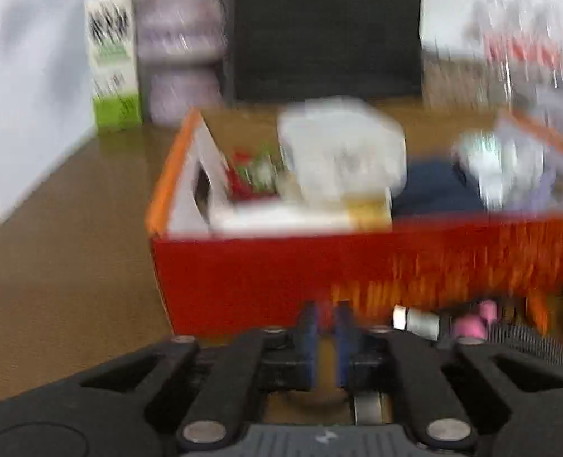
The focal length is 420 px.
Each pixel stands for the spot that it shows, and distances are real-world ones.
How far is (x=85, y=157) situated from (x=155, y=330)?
0.349 metres

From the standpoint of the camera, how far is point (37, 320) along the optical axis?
0.243 meters

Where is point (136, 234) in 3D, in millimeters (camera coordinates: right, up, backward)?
(-122, -6, -335)

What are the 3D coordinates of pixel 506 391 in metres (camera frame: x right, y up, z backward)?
(0.041, -0.031, -0.065)

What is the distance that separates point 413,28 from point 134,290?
48.3cm

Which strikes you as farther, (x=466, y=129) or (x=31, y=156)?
(x=31, y=156)

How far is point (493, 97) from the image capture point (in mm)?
554

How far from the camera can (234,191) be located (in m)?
0.330

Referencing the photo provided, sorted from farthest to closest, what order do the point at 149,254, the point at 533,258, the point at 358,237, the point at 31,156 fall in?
the point at 31,156, the point at 149,254, the point at 533,258, the point at 358,237

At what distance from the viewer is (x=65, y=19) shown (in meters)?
0.591

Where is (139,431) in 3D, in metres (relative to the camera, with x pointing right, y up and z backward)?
(-0.024, -0.033, -0.060)

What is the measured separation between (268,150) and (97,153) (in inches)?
9.68

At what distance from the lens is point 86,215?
1.193ft

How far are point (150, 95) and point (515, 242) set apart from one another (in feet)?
1.766

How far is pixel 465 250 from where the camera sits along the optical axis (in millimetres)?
210

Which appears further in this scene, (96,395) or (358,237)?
(358,237)

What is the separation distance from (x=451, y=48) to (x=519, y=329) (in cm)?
46.3

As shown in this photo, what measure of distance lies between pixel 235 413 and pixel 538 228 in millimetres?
212

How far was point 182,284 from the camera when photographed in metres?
0.206

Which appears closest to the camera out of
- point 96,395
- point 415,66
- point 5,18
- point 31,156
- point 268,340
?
point 96,395

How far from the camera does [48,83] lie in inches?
25.50

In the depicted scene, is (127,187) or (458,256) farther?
(127,187)

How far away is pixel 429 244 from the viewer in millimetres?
205
